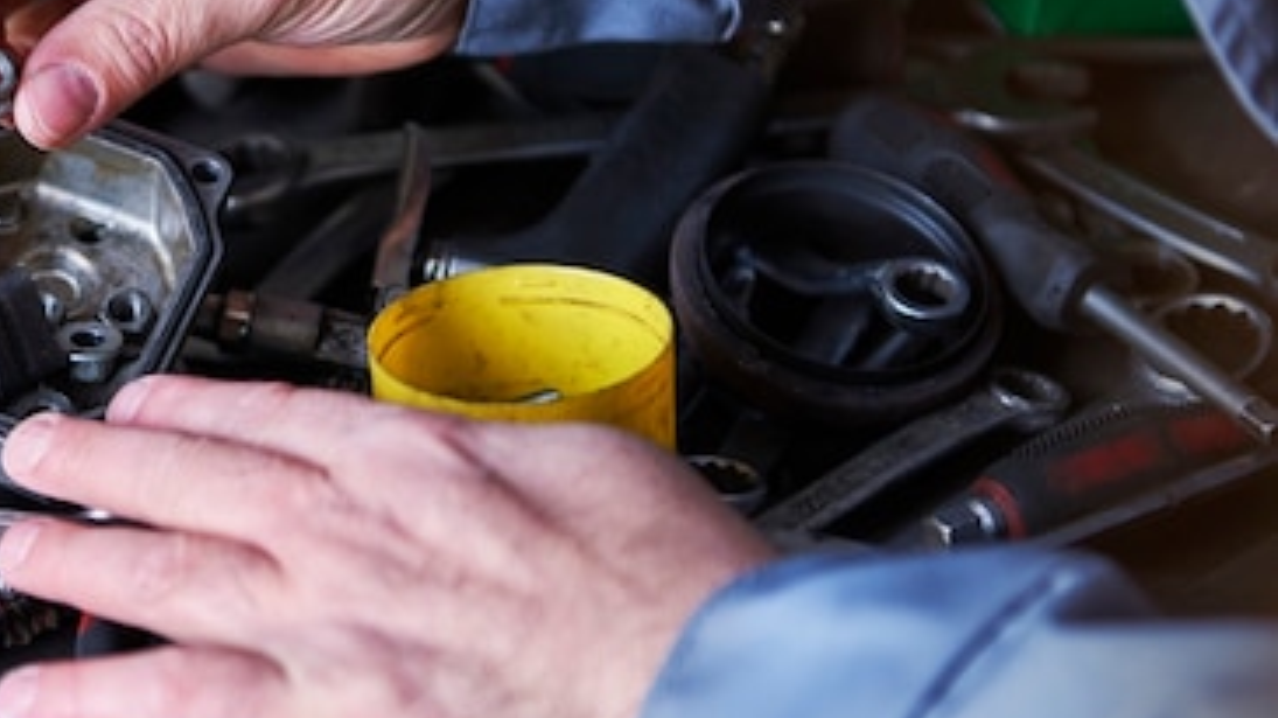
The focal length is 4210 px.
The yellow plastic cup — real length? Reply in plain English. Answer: Maybe 7.9 cm.
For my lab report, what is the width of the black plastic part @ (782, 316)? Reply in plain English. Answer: About 9.0 cm.
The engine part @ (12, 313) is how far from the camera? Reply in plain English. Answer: The engine part @ (12, 313) sits about 108.9 cm away.
